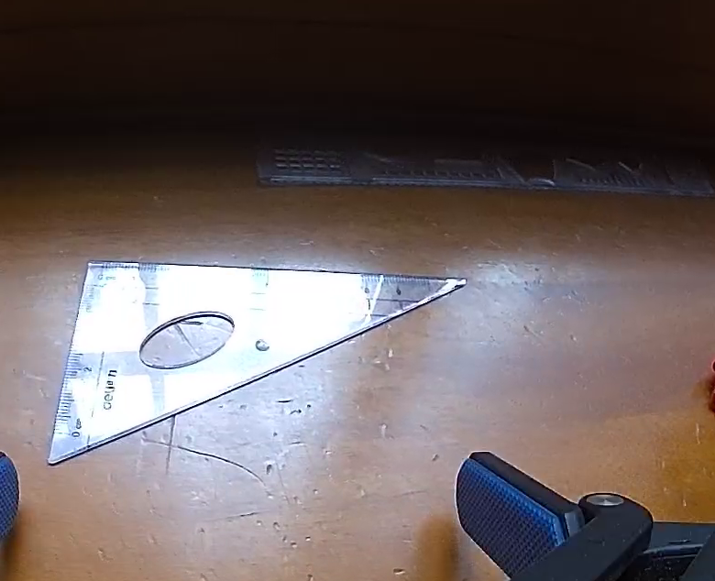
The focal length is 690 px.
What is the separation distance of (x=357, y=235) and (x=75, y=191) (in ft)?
0.309

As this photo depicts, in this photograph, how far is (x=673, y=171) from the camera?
0.283 meters

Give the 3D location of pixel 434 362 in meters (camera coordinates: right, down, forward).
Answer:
(0.022, 0.020, 0.193)

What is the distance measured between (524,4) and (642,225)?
9.5cm

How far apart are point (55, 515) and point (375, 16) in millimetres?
187

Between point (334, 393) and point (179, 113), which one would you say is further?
point (179, 113)

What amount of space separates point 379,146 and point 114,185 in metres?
0.097

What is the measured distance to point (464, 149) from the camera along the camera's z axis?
0.855 feet

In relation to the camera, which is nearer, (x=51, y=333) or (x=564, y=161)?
(x=51, y=333)

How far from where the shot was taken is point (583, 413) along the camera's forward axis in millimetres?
190

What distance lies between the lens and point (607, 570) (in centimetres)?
8.1

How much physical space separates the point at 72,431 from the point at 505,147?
19.3 centimetres

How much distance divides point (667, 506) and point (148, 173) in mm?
195

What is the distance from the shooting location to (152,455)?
158 mm

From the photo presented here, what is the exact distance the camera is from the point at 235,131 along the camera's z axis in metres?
0.244

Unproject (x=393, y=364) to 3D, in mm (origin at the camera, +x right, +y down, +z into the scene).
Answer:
(10, 20, 190)

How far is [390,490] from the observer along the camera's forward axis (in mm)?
165

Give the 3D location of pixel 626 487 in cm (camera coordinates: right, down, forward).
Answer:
(7.7, 5.4, 17.6)

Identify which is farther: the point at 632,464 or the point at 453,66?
the point at 453,66

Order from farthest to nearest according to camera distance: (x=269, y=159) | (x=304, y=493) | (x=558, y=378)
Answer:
(x=269, y=159) > (x=558, y=378) > (x=304, y=493)

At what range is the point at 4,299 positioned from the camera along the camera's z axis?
0.589 feet

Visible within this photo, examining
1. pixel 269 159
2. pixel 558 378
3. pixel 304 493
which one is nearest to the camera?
pixel 304 493

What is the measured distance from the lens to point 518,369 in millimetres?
196
